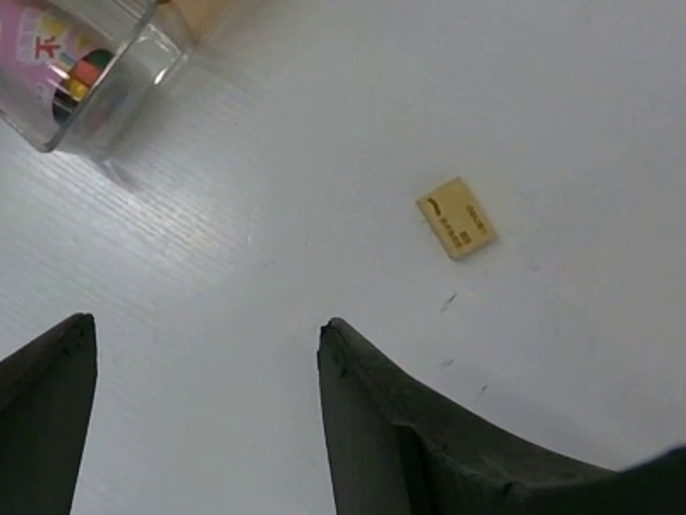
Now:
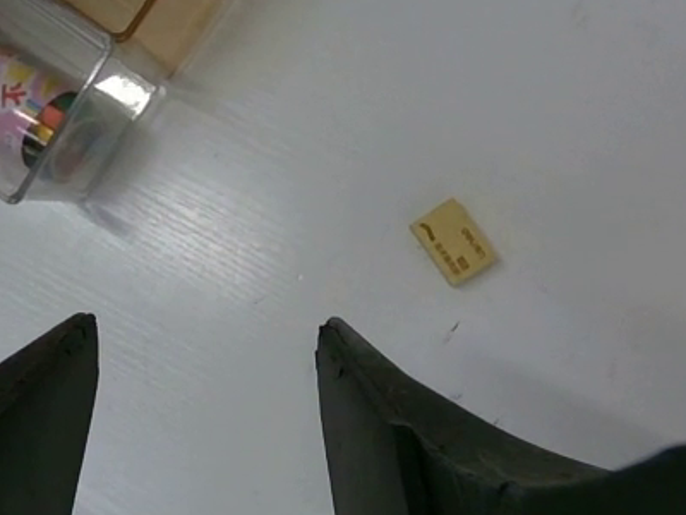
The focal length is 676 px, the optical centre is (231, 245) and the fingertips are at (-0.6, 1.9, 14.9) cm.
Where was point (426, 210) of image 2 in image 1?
[433, 186]
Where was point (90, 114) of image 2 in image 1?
[122, 73]
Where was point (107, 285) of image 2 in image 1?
[119, 243]
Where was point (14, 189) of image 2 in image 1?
[46, 139]
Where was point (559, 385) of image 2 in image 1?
[545, 358]
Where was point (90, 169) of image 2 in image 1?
[112, 127]
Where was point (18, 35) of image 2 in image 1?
out of view
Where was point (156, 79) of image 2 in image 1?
[183, 45]
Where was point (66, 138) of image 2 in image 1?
[98, 95]
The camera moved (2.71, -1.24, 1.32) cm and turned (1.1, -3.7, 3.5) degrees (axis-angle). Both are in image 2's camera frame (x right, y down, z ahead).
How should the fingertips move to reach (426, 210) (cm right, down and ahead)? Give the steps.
Same point in image 1: (433, 186)
Lens distortion: small
With the camera's turn undone = (433, 186) rotated by (-1.1, 3.7, -3.5) degrees = (477, 184)
Parallax in x = 477 - 426 = 51 px
Pixels from centre = 477 - 231 = 246 px
Depth = (focal length · move right - pixels from centre · move ahead) / parallax = (676 · 2.71 - 246 · 1.32) / 51 = (1831.96 - 324.72) / 51 = 1507.24 / 51 = 29.6 cm
Right of the camera = (x - centre x) · depth / focal length = (426 - 231) · 29.6 / 676 = 8.5 cm
Down from the camera = (y - centre y) · depth / focal length = (210 - 245) · 29.6 / 676 = -1.5 cm
Offset = (right, down, depth) - fingertips = (8.5, -1.5, 29.6) - (-0.6, 1.9, 14.9) = (9.1, -3.4, 14.7) cm
Would the fingertips close on that exact spot? no
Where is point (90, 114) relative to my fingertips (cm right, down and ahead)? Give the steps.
Same point in image 1: (122, 73)
Lens distortion: small
With the camera's turn undone = (122, 73) rotated by (-1.1, 3.7, -3.5) degrees = (157, 94)
Parallax in x = 157 - 90 = 67 px
Pixels from centre = 157 - 231 = -74 px
Depth = (focal length · move right - pixels from centre · move ahead) / parallax = (676 · 2.71 - (-74) · 1.32) / 67 = (1831.96 - (-97.68)) / 67 = 1929.64 / 67 = 28.8 cm
Right of the camera = (x - centre x) · depth / focal length = (90 - 231) · 28.8 / 676 = -6.0 cm
Down from the camera = (y - centre y) · depth / focal length = (114 - 245) · 28.8 / 676 = -5.6 cm
Offset = (right, down, depth) - fingertips = (-6.0, -5.6, 28.8) - (-0.6, 1.9, 14.9) = (-5.4, -7.5, 13.9) cm
Would the fingertips close on that exact spot? no
